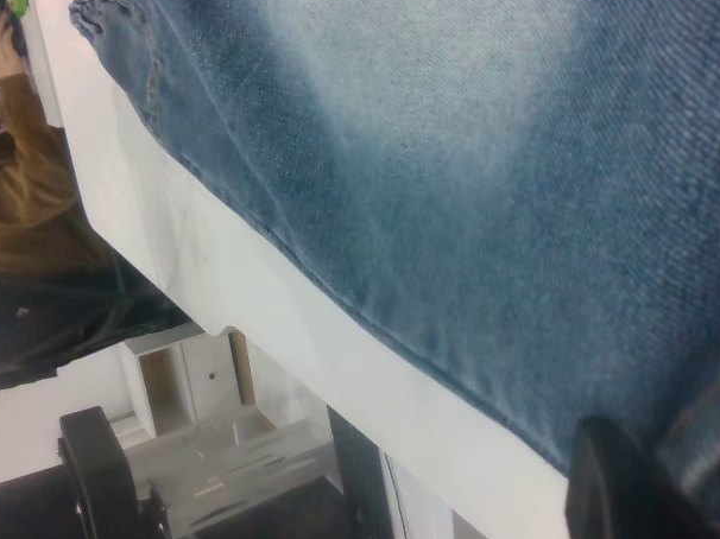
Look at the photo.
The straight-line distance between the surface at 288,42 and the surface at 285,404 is 127 centimetres.
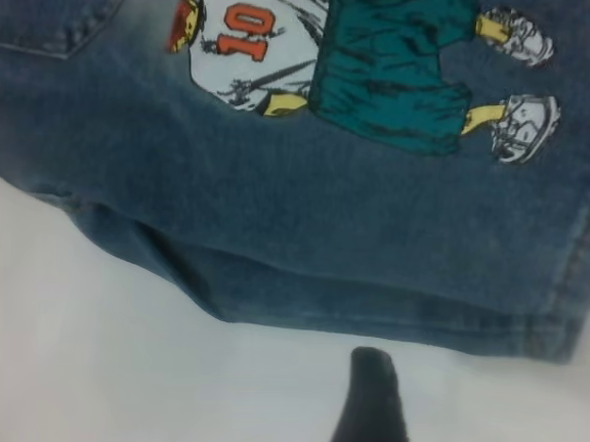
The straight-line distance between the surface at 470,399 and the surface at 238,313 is 11 centimetres.
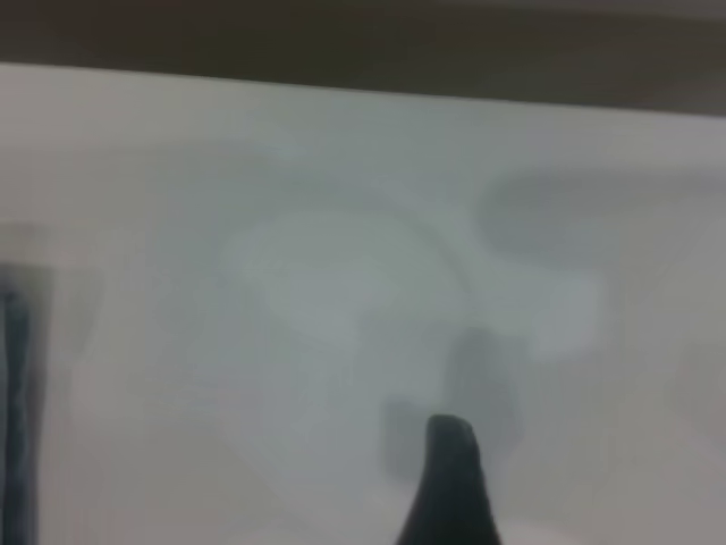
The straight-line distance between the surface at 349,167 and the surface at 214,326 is 8 centimetres.
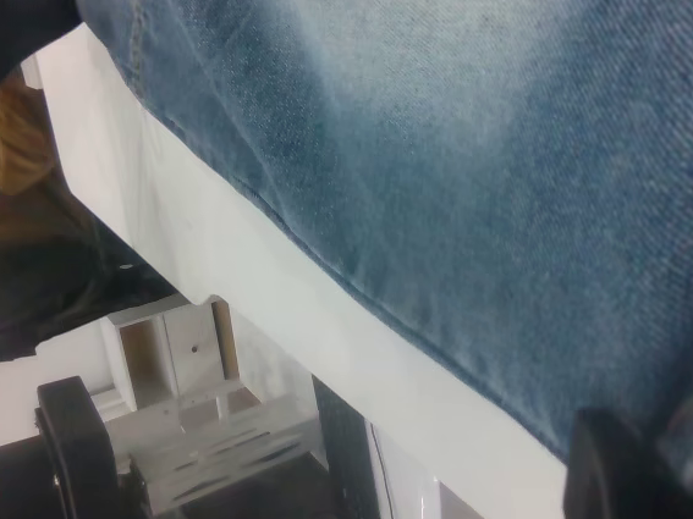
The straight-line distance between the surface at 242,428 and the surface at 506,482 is 121 centimetres.
